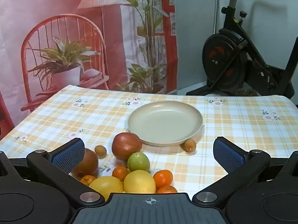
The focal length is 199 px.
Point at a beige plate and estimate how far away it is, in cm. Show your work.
Pixel: (194, 116)
Edges: (127, 125), (202, 122)
Apparent size = sqrt((202 - 127)^2 + (125 - 122)^2) = 75 px
Actual size ≈ 19.7 cm
Depth = focal length * actual size / apparent size = 199 * 19.7 / 75 = 52.3 cm
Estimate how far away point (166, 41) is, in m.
1.183
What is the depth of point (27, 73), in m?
0.734
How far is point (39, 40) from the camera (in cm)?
72.5
